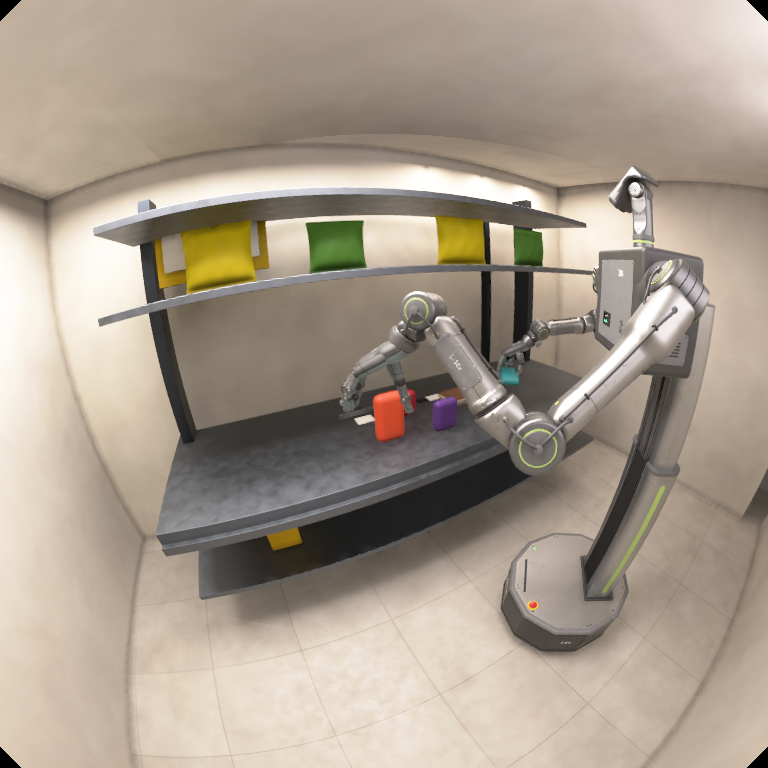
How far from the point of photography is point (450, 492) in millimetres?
1551

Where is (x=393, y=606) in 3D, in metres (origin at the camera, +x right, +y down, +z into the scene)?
(0.046, 1.081, 1.286)

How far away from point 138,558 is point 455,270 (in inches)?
96.58

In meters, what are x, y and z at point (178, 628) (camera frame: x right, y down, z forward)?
(-1.050, 1.250, 1.042)

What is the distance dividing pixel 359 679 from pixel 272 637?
1.509ft

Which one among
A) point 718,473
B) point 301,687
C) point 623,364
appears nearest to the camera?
point 623,364

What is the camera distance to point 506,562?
4.786 ft

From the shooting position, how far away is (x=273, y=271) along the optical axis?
1536mm

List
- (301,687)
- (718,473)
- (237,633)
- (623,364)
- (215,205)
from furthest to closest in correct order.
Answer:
(718,473) → (237,633) → (301,687) → (215,205) → (623,364)

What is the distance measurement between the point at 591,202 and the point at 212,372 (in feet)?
9.88

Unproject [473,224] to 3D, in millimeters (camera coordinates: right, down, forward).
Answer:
(457, -814, 1443)

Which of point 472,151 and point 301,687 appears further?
point 472,151

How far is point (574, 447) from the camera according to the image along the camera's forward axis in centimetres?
177.8

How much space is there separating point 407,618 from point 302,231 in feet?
6.62

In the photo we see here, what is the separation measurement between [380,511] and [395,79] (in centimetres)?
185.6

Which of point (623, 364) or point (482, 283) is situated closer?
point (623, 364)

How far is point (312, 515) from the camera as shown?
1.02m

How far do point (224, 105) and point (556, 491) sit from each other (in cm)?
281.7

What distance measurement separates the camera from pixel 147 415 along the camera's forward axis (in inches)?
56.76

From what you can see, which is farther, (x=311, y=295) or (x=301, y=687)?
(x=311, y=295)

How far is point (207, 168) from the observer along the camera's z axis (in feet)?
3.92

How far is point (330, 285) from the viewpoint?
1.69 meters

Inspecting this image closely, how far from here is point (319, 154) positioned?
1410 mm
